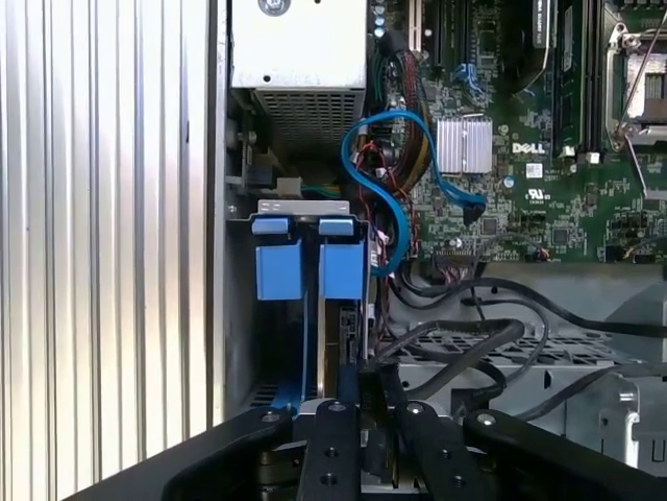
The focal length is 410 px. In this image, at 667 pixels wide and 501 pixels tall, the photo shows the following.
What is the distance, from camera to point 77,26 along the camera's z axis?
353 mm

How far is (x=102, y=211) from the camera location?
1.160 ft

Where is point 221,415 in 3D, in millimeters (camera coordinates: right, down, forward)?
(-52, 74, 191)

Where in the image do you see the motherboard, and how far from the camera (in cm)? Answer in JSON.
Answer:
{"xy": [542, 157], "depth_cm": 33.3}

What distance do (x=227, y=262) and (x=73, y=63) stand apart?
29.0 cm

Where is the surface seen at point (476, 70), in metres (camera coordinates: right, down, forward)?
(0.116, -0.150, 0.330)

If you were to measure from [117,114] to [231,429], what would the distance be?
1.136ft

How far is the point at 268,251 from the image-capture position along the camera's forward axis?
199mm

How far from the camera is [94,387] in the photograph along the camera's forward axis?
1.160 ft

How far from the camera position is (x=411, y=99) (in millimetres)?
262

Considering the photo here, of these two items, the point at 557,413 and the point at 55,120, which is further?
the point at 55,120

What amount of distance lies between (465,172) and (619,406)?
0.194 metres

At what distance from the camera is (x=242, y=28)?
0.188 metres

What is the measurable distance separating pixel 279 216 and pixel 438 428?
13.2 cm

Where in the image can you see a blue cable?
[391, 199]

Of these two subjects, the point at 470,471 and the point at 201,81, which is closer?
the point at 470,471

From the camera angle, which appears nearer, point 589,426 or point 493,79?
point 589,426

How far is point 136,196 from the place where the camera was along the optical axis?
1.163ft

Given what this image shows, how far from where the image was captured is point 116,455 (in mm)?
354

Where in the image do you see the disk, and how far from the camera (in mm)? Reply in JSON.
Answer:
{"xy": [341, 318], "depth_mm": 206}
